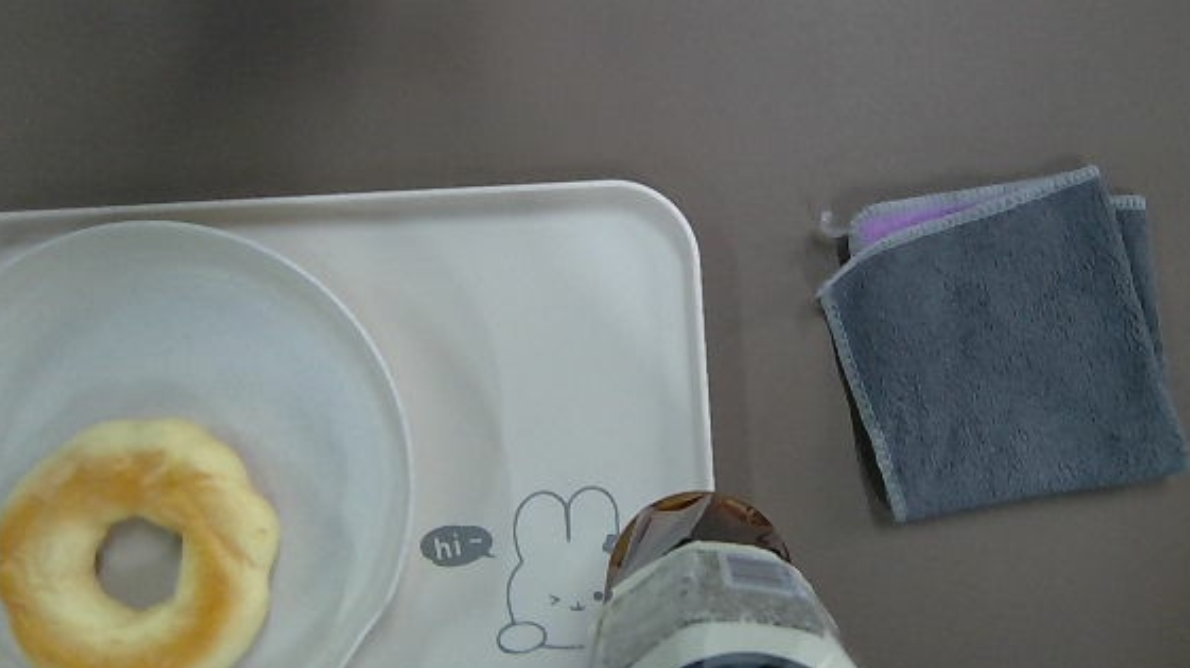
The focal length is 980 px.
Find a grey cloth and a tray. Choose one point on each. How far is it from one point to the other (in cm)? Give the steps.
Grey cloth: pixel (993, 321), depth: about 39.8 cm
Tray: pixel (531, 314), depth: about 40.0 cm
Gap across the image: about 18.8 cm
Depth gap = 40.0 - 39.8 = 0.2 cm
Straight-line distance = sqrt(gap across the image^2 + depth gap^2) = sqrt(18.8^2 + 0.2^2) = 18.8 cm
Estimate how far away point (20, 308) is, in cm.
37.9
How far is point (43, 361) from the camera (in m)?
0.387
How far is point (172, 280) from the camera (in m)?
0.389
